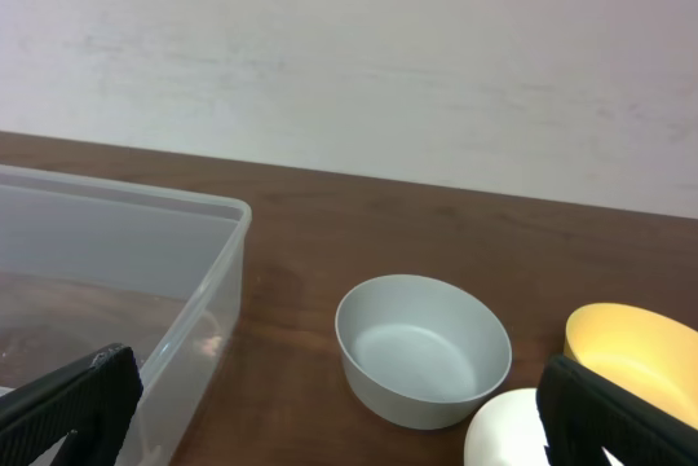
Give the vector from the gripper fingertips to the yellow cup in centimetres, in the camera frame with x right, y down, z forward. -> (23.6, 5.4, 23.5)
